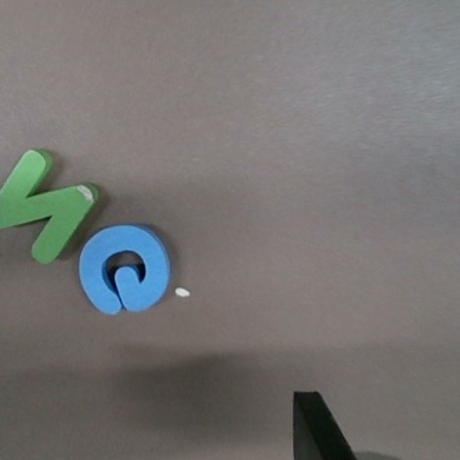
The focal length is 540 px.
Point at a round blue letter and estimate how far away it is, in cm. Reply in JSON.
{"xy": [120, 268], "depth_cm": 18.7}
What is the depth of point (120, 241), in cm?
18.6
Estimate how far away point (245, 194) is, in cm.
18.8
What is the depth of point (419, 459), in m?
0.19
